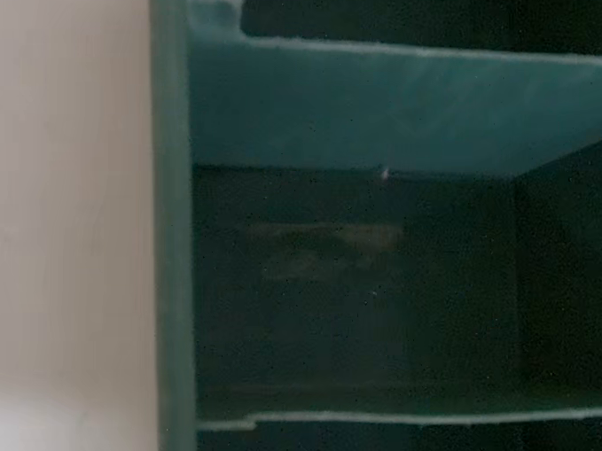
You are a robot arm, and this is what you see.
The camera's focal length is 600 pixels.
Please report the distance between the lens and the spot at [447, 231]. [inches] Roughly 7 in.
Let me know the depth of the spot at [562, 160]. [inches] Roughly 7 in.
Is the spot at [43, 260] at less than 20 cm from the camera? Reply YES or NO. YES.
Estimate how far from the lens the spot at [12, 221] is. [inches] Roughly 6 in.
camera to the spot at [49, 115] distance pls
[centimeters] Roughly 16 cm.
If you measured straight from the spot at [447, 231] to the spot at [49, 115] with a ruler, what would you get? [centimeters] Roughly 12 cm.
